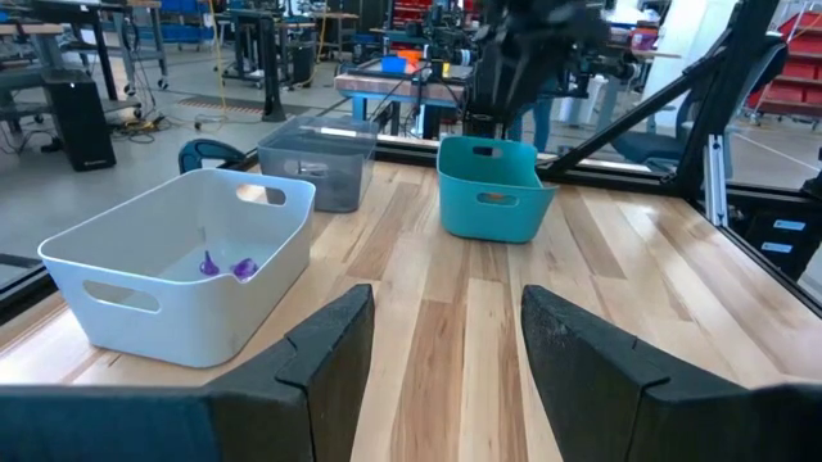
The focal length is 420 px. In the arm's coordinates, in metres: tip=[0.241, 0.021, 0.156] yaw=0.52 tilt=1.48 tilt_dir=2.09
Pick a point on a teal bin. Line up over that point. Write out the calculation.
Teal bin: pixel (488, 193)
Where the gripper would land: below the picture
Gap right in the picture: about 0.081 m
Gap up in the picture: about 0.371 m
Picture right, in the arm's axes = (cos(yaw), sin(yaw)) = (cos(0.52), sin(0.52)) = (0.868, 0.497)
Picture up, in the arm's axes = (-sin(yaw), cos(yaw)) = (-0.497, 0.868)
Move = gap right * picture right + gap up * picture up = 0.081 * (0.868, 0.497) + 0.371 * (-0.497, 0.868) = (-0.114, 0.362) m
Goal = tip + move = (0.241, 0.021) + (-0.114, 0.362) = (0.127, 0.383) m
Length of the move = sqrt((-0.114)^2 + 0.362^2) = 0.380 m
Lined up before the move (within 0.02 m)? 0.380 >= 0.02, so no
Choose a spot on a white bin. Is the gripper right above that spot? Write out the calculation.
White bin: pixel (129, 308)
Where the gripper would land: below the picture
Gap right in the picture: about -0.199 m
Gap up in the picture: about 0.142 m
Picture right, in the arm's axes = (cos(yaw), sin(yaw)) = (cos(0.52), sin(0.52)) = (0.868, 0.497)
Picture up, in the arm's axes = (-sin(yaw), cos(yaw)) = (-0.497, 0.868)
Move = gap right * picture right + gap up * picture up = -0.199 * (0.868, 0.497) + 0.142 * (-0.497, 0.868) = (-0.243, 0.024) m
Goal = tip + move = (0.241, 0.021) + (-0.243, 0.024) = (-0.002, 0.045) m
Length of the move = sqrt((-0.243)^2 + 0.024^2) = 0.244 m
Lined up (within 0.02 m)? 0.244 >= 0.02, so no
